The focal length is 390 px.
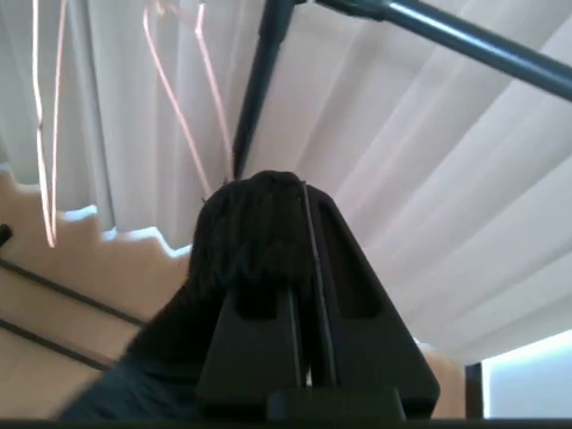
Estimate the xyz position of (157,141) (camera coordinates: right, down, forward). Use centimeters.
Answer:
(-35.1, -20.0, 103.6)

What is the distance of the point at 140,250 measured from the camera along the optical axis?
4.472 feet

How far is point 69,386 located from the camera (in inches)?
42.04

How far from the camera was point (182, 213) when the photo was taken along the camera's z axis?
3.983 ft

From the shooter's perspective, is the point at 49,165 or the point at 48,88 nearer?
the point at 48,88

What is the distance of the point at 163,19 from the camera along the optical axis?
29.47 inches

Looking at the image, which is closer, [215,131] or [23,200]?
[215,131]

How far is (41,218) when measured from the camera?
1.314 m

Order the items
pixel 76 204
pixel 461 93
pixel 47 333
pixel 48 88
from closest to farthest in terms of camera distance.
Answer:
pixel 461 93, pixel 48 88, pixel 47 333, pixel 76 204

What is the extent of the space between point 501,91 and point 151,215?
107.5cm

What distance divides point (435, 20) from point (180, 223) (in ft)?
3.550

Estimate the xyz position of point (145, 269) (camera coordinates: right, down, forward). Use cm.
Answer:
(-49.3, 19.4, 132.8)

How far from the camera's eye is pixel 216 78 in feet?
2.748

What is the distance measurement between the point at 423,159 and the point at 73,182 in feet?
3.530

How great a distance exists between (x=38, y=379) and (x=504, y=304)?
1355 mm

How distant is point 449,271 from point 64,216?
129.2cm

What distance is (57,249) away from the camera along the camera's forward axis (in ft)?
4.187

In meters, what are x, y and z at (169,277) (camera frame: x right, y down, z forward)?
(-0.411, 0.220, 1.340)

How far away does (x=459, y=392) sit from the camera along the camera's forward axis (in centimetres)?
142.3

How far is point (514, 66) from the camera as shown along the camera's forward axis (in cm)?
28.7

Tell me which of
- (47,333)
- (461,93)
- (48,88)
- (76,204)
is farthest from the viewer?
(76,204)

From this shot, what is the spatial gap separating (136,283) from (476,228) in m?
1.044
